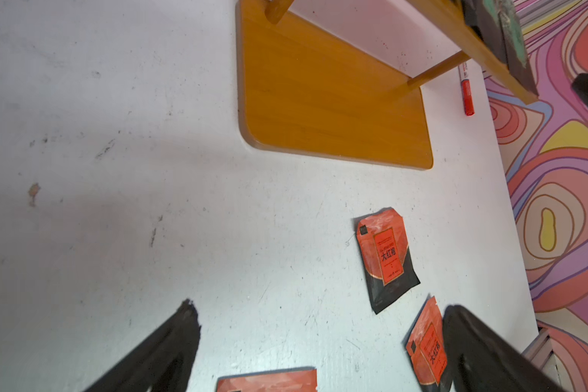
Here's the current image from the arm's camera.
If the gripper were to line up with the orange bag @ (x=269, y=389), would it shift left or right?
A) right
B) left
B)
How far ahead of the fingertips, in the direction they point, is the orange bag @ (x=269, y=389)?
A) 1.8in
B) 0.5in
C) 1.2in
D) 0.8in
C)
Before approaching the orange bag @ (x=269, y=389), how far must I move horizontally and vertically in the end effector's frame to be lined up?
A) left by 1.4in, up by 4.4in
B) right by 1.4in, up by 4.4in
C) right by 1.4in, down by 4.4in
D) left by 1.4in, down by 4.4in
D)
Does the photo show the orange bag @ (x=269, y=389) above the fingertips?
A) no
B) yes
A)
